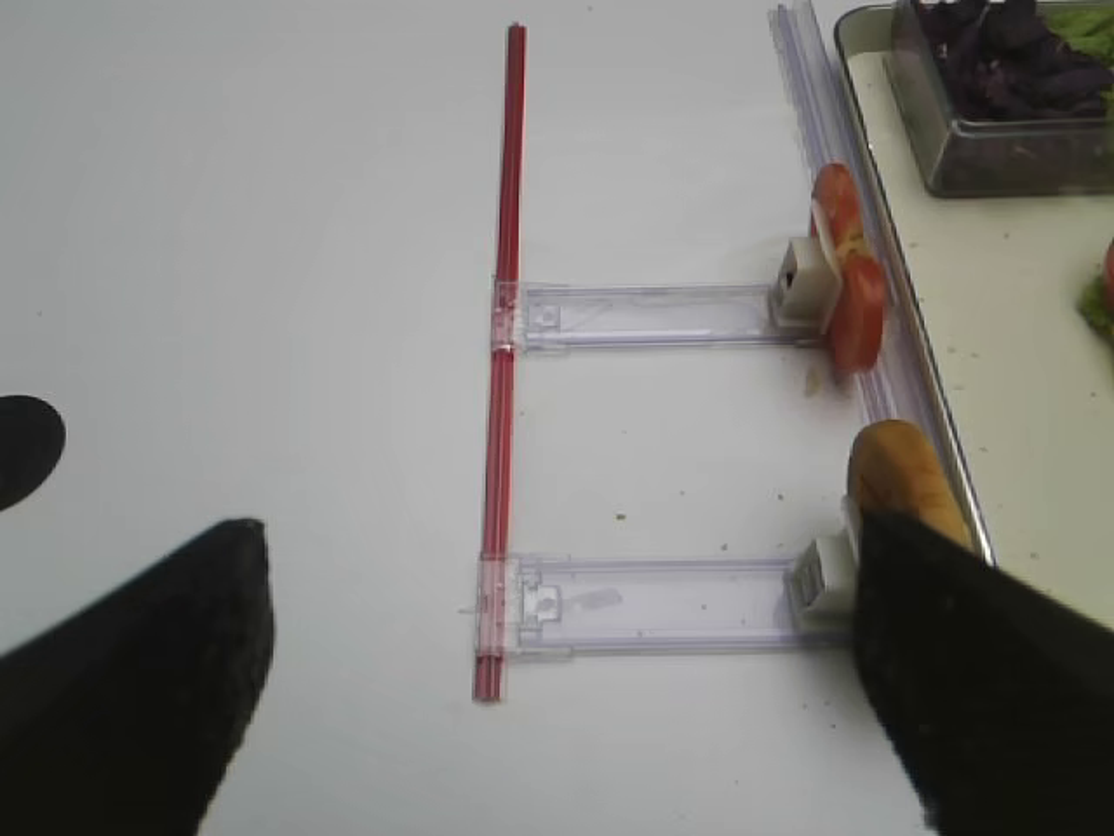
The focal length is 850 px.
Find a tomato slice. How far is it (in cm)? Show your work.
Location: (860, 309)
Endpoints: (851, 372), (862, 254)
Apparent span = √((862 - 851)² + (372 - 254)²) = 119 px
Actual span ≈ 4.8 cm
Depth = focal length × actual span / apparent span = 850 × 4.8 / 119 = 34.3 cm
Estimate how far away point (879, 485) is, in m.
0.278
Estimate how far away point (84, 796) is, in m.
0.064
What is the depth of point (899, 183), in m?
0.447
